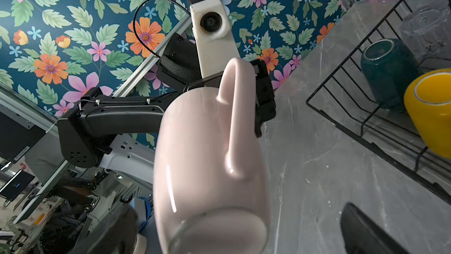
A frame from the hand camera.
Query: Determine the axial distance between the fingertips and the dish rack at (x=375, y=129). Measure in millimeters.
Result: About 289 mm.
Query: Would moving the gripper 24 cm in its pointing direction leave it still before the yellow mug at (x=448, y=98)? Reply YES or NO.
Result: NO
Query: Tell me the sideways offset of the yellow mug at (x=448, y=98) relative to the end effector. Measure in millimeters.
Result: Roughly 258 mm to the right.
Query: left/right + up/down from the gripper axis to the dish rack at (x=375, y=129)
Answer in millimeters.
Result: It's 287 mm to the right and 155 mm down.
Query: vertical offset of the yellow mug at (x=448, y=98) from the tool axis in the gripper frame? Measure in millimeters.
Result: The gripper should go 25 mm down.
